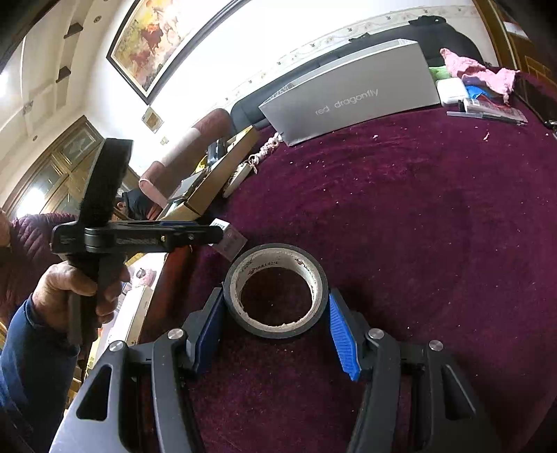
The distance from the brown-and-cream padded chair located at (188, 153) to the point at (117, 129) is 205.5 centimetres.
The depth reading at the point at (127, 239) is 13.9 centimetres.
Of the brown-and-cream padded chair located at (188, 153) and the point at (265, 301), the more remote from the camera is the brown-and-cream padded chair located at (188, 153).
